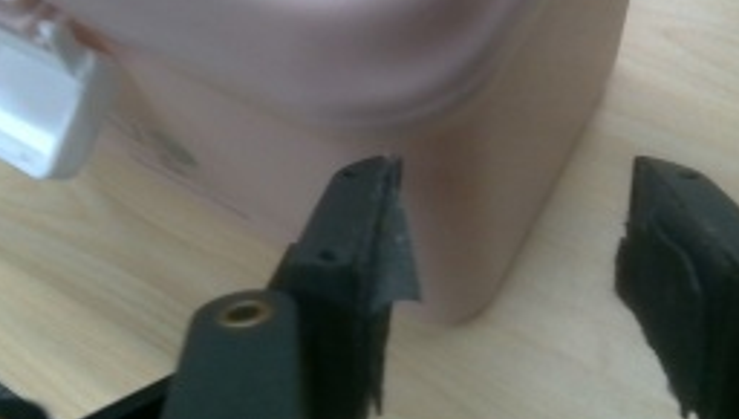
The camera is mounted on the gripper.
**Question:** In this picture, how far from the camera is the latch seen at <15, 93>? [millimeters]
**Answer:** I'd say 172 mm.

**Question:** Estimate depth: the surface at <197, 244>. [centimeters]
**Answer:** Approximately 25.9 cm.

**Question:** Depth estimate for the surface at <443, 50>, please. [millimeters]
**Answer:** Around 108 mm.

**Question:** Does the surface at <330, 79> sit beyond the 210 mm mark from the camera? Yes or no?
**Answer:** No

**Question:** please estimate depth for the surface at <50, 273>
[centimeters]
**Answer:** 26.6 cm.

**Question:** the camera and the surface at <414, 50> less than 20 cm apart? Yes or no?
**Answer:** Yes

